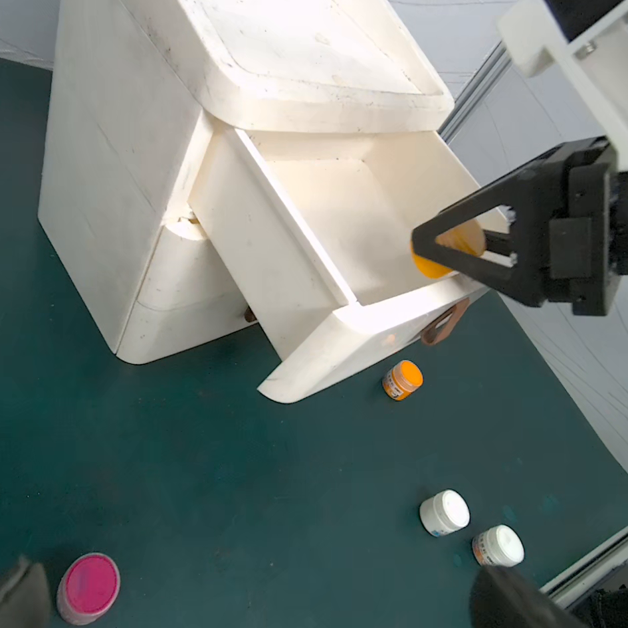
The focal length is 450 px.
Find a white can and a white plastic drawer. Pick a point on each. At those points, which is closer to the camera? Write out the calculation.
White can: pixel (495, 547), depth ~ 42.7 cm
White plastic drawer: pixel (278, 199), depth ~ 22.8 cm
Compare the depths: 22.8 < 42.7
Answer: white plastic drawer
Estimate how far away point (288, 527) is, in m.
0.38
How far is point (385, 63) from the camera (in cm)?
36.9
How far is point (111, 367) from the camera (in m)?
0.38
